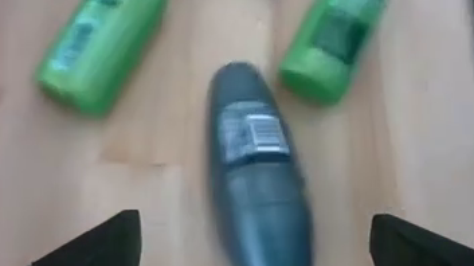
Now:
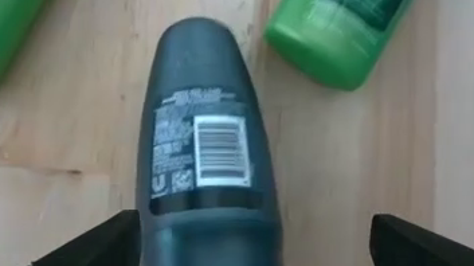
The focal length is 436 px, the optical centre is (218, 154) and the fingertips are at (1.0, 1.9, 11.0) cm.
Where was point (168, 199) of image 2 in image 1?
[238, 160]
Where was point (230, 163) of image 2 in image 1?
[273, 139]
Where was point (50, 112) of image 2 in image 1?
[140, 128]
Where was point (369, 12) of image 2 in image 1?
[341, 55]
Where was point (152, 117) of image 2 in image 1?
[218, 119]
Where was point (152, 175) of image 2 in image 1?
[224, 150]
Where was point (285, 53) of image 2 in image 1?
[291, 83]
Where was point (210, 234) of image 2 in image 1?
[266, 176]
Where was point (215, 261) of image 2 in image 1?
[271, 192]
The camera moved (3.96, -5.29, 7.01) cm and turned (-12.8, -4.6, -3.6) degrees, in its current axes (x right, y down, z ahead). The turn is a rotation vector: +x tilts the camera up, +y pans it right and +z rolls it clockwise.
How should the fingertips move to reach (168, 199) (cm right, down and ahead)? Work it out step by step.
Match in image 1: (238, 160)
Lens distortion: small
Without the rotation = (238, 160) rotated by (12.8, 4.6, 3.6) degrees = (277, 63)
Shift in y = 63 - 199 = -136 px
Pixels from centre = 63 - 154 = -91 px
Depth = (focal length * move down - pixels from centre * move ahead) / shift = (436 * (-5.29) - (-91) * 7.01) / (-136) = (-2306.44 - (-637.91)) / (-136) = -1668.53 / (-136) = 12.3 cm
Right of the camera = (x - centre x) * depth / focal length = (168 - 218) * 12.3 / 436 = -1.4 cm
Down from the camera = (y - centre y) * depth / focal length = (199 - 154) * 12.3 / 436 = 1.3 cm
From the fingertips = (right, down, depth) - fingertips = (-1.4, 1.3, 12.3) - (1.0, 1.9, 11.0) = (-2.4, -0.6, 1.3) cm
Is that point where the fingertips would close? maybe
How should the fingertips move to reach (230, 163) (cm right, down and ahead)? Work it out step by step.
Match in image 1: (273, 139)
Lens distortion: small
Without the rotation = (273, 139) rotated by (12.8, 4.6, 3.6) degrees = (316, 43)
Shift in y = 43 - 163 = -120 px
Pixels from centre = 43 - 154 = -111 px
Depth = (focal length * move down - pixels from centre * move ahead) / shift = (436 * (-5.29) - (-111) * 7.01) / (-120) = (-2306.44 - (-778.11)) / (-120) = -1528.33 / (-120) = 12.7 cm
Right of the camera = (x - centre x) * depth / focal length = (230 - 218) * 12.7 / 436 = 0.3 cm
Down from the camera = (y - centre y) * depth / focal length = (163 - 154) * 12.7 / 436 = 0.3 cm
From the fingertips = (right, down, depth) - fingertips = (0.3, 0.3, 12.7) - (1.0, 1.9, 11.0) = (-0.7, -1.6, 1.7) cm
Is that point where the fingertips would close? no
